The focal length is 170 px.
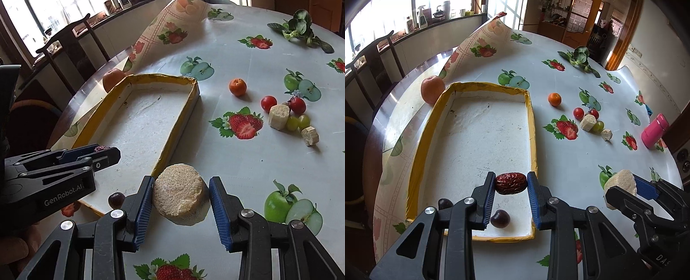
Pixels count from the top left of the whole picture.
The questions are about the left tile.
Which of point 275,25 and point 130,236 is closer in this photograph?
point 130,236

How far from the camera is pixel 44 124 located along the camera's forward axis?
1.087 m

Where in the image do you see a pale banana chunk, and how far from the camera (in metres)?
[178,197], 0.105 metres

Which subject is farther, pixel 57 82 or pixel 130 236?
pixel 57 82

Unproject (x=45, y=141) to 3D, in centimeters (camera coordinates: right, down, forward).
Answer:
(-103.5, 2.0, 114.1)

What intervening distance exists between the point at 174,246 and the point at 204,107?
250 millimetres

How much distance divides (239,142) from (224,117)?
5.9 cm

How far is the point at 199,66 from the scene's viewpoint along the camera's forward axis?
1.313 ft

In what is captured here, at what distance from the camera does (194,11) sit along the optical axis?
477 mm

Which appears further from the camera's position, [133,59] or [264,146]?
[133,59]

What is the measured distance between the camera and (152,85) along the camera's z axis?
0.394 meters

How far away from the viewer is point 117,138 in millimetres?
346

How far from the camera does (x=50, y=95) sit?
1050 millimetres

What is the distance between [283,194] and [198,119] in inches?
7.75

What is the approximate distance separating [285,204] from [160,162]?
18.4 cm

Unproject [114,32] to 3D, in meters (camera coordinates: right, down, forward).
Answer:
(-0.469, -0.845, 1.133)

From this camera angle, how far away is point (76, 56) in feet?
3.282

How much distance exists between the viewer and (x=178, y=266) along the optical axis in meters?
0.178
